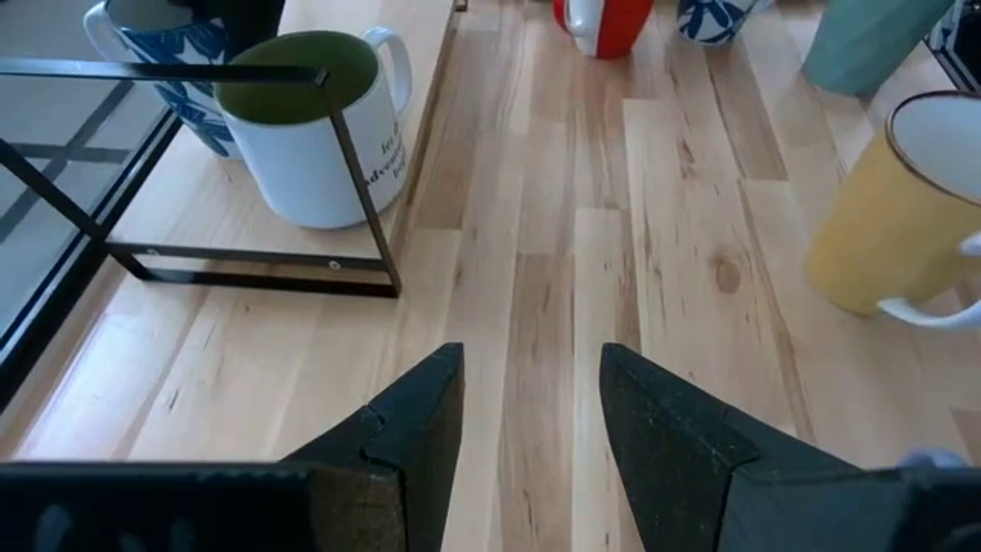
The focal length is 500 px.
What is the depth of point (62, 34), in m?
2.289
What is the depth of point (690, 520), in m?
0.069
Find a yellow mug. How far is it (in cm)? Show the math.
Location: (894, 252)
Edges: (893, 112), (893, 315)
Apparent size = 315 - 112 = 203 px
True size ~ 12.1 cm
Depth = focal length * true size / apparent size = 500 * 12.1 / 203 = 29.8 cm
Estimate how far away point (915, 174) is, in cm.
25.1
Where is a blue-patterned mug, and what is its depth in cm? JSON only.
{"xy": [150, 31], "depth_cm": 27.3}
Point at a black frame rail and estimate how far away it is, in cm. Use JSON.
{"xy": [209, 71], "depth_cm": 20.9}
